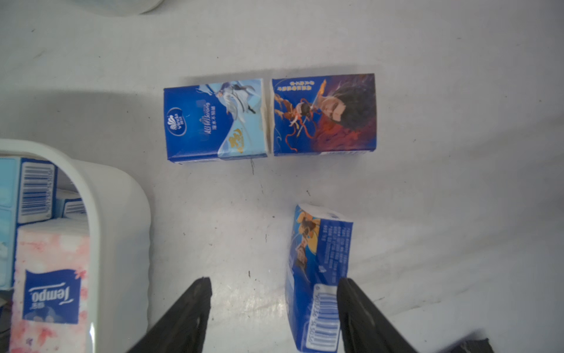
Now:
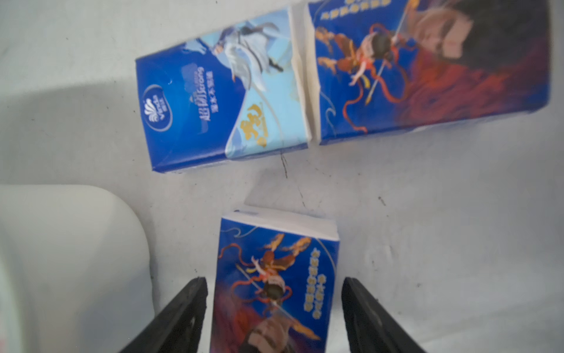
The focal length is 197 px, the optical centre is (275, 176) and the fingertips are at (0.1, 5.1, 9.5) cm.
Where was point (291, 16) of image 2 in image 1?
[262, 84]
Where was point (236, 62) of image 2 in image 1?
[229, 104]
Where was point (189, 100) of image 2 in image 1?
[198, 120]
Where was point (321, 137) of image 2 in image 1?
[273, 151]
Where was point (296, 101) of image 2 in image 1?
[261, 130]
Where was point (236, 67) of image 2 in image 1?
[229, 106]
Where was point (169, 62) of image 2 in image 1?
[187, 95]
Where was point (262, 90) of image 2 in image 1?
[243, 121]
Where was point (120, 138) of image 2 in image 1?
[136, 135]
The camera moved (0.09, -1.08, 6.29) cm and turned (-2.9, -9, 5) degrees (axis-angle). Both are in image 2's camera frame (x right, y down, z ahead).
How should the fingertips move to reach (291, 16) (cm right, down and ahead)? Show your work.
Match in image 1: (262, 84)
Lens distortion: small
Without the rotation = (262, 84) rotated by (2.9, 9, -5) degrees = (284, 72)
Parallax in y = 72 - 16 = 56 px
Pixels from centre = 72 - 176 = -104 px
Depth = (focal length * move down - pixels from centre * move ahead) / parallax = (197 * (-1.08) - (-104) * 6.29) / 56 = (-212.76 - (-654.16)) / 56 = 441.4 / 56 = 7.9 cm
Right of the camera ≈ 0.7 cm
Down from the camera ≈ -6.0 cm
Offset = (right, down, depth) - fingertips = (0.7, -6.0, 7.9) - (0.1, 5.1, 9.5) = (0.6, -11.1, -1.6) cm
Is that point where the fingertips would close? no
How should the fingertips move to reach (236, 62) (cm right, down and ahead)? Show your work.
Match in image 1: (229, 104)
Lens distortion: small
Without the rotation = (229, 104) rotated by (2.9, 9, -5) degrees = (254, 98)
Parallax in y = 98 - 62 = 36 px
Pixels from centre = 98 - 176 = -78 px
Depth = (focal length * move down - pixels from centre * move ahead) / parallax = (197 * (-1.08) - (-78) * 6.29) / 36 = (-212.76 - (-490.62)) / 36 = 277.86 / 36 = 7.7 cm
Right of the camera ≈ -1.5 cm
Down from the camera ≈ -4.2 cm
Offset = (right, down, depth) - fingertips = (-1.5, -4.2, 7.7) - (0.1, 5.1, 9.5) = (-1.6, -9.3, -1.8) cm
Is that point where the fingertips would close? no
